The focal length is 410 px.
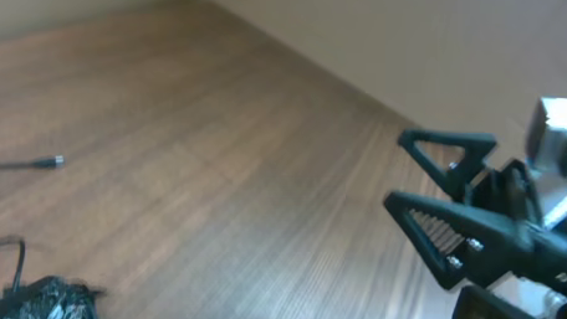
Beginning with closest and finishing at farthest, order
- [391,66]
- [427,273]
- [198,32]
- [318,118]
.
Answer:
1. [427,273]
2. [318,118]
3. [198,32]
4. [391,66]

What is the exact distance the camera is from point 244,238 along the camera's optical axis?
1.476 ft

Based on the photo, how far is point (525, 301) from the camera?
0.573 meters

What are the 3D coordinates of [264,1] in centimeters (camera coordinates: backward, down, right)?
(-88.2, -34.7, -4.3)

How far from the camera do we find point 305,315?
0.409 m

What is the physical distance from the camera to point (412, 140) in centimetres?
36.8

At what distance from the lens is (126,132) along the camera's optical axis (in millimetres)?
495

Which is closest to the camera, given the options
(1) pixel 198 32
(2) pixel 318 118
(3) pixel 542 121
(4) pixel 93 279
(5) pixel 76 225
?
(3) pixel 542 121

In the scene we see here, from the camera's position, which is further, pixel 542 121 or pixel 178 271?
pixel 178 271

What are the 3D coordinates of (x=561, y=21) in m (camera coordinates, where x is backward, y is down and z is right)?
(-0.691, -0.233, 0.467)

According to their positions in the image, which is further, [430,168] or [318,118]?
[318,118]

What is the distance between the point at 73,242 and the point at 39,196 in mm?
63

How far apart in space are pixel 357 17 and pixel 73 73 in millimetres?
546

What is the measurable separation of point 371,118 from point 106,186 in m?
0.534

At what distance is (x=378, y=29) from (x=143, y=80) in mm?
479

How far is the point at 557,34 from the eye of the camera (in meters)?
0.701

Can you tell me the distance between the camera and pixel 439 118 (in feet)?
2.769

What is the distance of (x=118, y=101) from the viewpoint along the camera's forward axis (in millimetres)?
532

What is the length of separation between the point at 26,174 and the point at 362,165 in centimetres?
47.1

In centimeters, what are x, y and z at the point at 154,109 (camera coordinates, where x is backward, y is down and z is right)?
(-55.1, -6.9, -17.9)

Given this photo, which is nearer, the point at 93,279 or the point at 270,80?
the point at 93,279

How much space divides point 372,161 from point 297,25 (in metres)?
0.373

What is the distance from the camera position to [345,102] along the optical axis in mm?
811
